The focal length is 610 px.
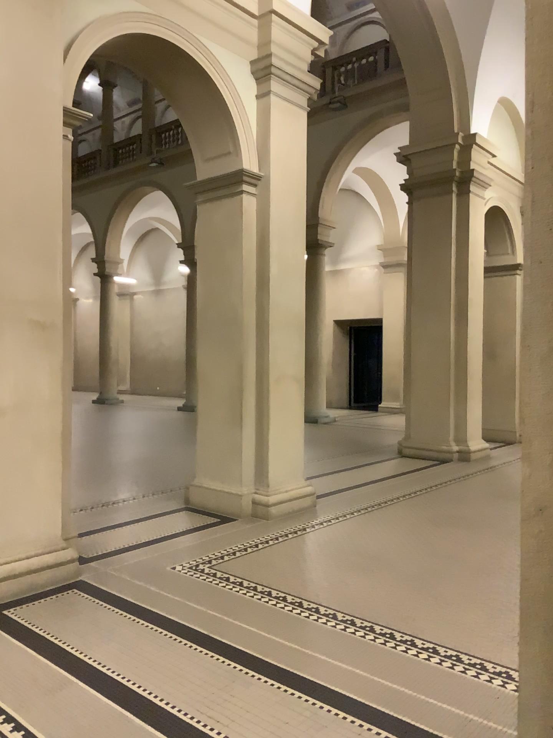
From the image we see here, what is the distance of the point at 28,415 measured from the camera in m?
3.92

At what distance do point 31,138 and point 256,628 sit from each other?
10.7 ft

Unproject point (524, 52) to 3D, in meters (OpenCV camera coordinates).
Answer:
(0.65, -0.80, 1.60)

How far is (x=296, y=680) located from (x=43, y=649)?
1.31 m

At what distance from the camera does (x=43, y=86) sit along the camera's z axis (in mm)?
3988

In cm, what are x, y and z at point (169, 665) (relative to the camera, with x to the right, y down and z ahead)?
(-50, 146, 294)

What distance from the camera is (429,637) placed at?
322cm

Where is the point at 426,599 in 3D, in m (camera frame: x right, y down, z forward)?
(0.92, 1.45, 3.73)

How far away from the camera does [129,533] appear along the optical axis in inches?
195

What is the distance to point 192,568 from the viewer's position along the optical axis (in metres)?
4.26

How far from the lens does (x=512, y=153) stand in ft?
5.41

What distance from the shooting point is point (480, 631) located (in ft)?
10.8

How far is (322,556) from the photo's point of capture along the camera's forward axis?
4.50 meters

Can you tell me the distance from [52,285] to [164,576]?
2.06 metres

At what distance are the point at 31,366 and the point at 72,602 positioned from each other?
1471 millimetres

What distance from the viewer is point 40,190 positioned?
3961 millimetres
